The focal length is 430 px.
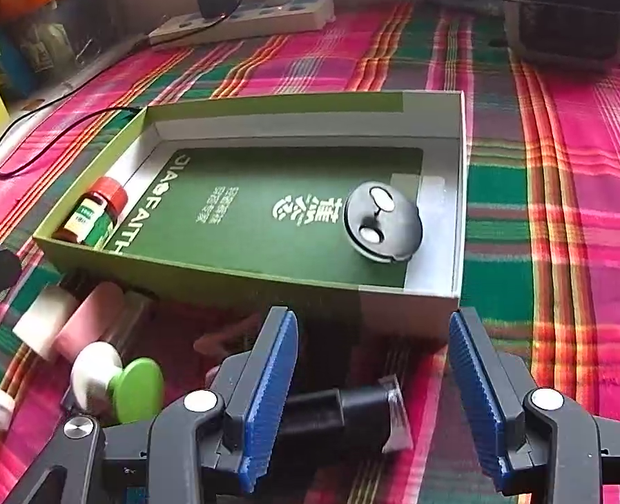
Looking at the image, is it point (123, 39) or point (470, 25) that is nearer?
point (470, 25)

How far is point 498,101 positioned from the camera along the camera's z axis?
283 millimetres

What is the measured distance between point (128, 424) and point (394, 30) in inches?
17.83

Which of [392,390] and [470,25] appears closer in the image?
[392,390]

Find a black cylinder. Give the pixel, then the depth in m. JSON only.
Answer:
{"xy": [344, 418], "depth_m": 0.138}

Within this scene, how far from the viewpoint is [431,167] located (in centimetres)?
24.2

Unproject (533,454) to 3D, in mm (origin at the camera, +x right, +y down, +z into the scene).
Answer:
(40, 40, 66)

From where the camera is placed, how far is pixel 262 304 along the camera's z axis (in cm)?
18.5

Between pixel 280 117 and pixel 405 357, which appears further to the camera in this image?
pixel 280 117

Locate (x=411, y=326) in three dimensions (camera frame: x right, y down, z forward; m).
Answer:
(0.041, 0.031, 0.167)

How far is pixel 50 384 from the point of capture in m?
0.19

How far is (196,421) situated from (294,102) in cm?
23.4

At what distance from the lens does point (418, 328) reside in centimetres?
16.8

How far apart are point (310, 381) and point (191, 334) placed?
65mm

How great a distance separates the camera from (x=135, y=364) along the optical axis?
0.529 ft

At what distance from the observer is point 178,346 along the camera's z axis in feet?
0.65

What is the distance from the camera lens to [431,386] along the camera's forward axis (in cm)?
15.9

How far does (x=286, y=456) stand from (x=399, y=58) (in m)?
0.34
